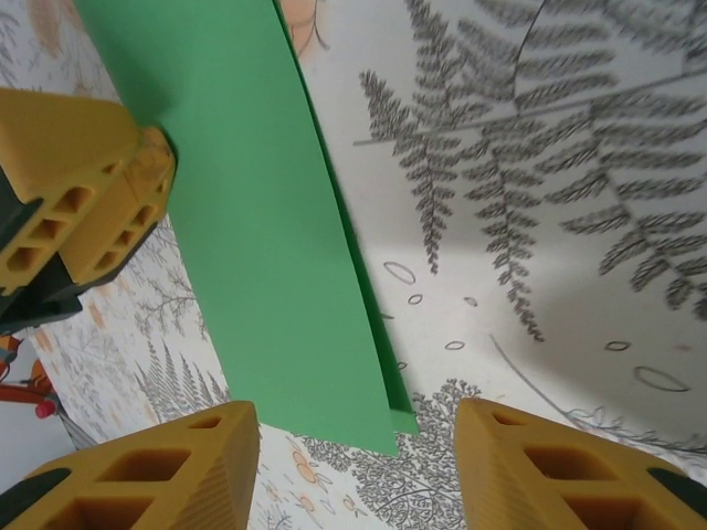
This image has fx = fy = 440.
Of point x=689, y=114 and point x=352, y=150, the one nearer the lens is point x=689, y=114.
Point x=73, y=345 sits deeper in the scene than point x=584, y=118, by 33 cm.
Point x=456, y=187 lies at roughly 9 cm from the camera.
